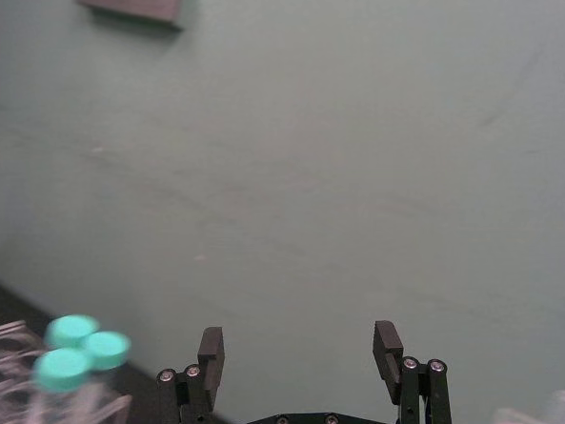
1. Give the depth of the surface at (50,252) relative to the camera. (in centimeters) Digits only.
80.7
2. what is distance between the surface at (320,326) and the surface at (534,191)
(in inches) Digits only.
16.3
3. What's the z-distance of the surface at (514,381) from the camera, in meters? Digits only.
0.595
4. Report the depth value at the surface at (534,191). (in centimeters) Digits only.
58.5
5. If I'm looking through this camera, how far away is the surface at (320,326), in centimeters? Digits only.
67.1
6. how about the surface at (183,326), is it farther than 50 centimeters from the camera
Yep.
